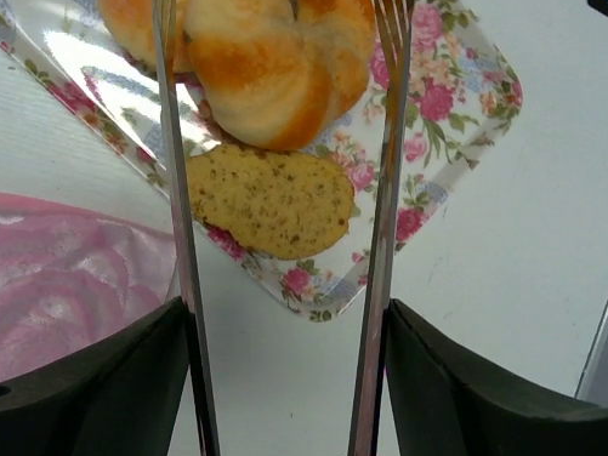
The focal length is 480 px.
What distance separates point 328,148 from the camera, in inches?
11.8 in
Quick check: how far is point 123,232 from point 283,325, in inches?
4.5 in
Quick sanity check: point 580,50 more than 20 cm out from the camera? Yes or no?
yes
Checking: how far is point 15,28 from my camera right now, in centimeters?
24.4 cm
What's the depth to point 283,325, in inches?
12.1 in
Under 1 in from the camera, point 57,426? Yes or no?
no
